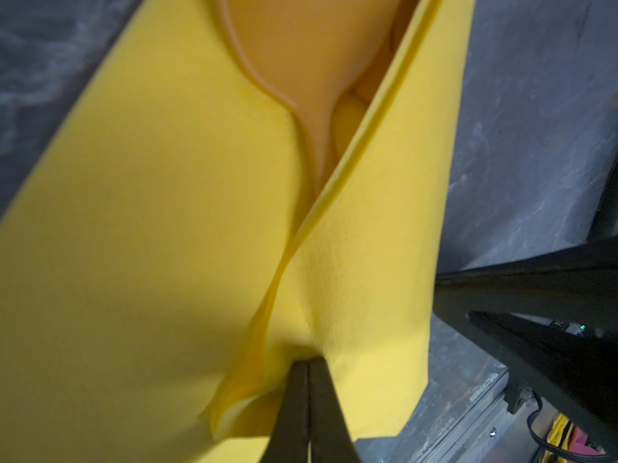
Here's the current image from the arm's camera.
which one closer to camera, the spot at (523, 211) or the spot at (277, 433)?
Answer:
the spot at (277, 433)
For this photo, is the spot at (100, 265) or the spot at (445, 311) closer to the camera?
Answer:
the spot at (100, 265)
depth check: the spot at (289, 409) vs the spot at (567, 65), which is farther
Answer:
the spot at (567, 65)
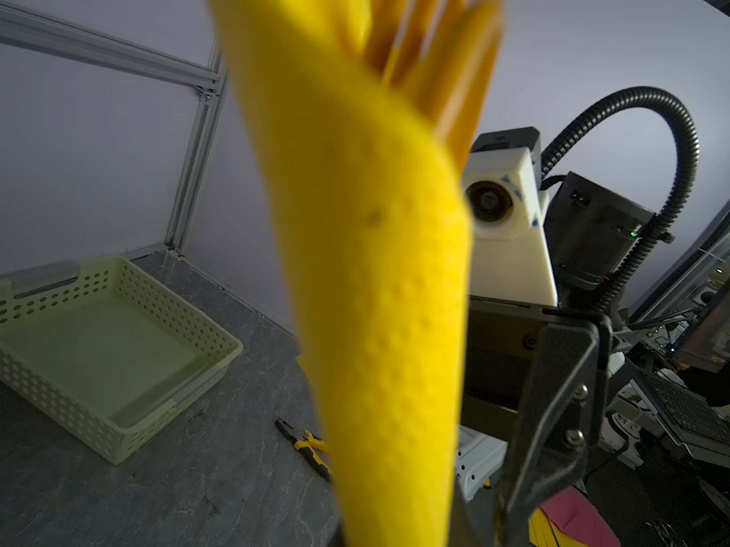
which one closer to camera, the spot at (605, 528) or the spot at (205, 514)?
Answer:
the spot at (205, 514)
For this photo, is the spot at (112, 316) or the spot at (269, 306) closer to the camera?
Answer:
the spot at (112, 316)
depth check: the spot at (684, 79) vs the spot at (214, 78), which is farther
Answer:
the spot at (214, 78)
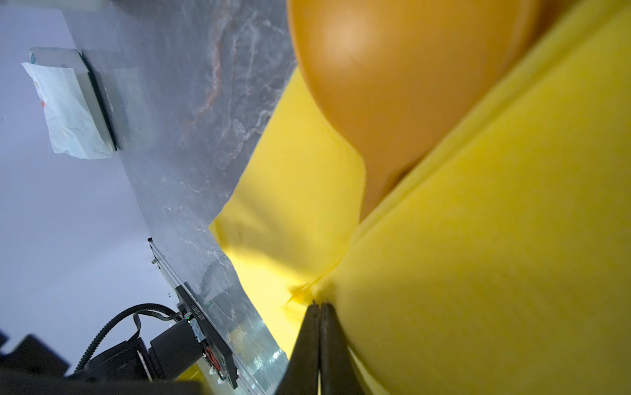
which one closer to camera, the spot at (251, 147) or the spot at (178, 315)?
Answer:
the spot at (251, 147)
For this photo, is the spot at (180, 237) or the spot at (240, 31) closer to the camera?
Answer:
the spot at (240, 31)
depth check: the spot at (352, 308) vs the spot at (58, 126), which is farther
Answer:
the spot at (58, 126)
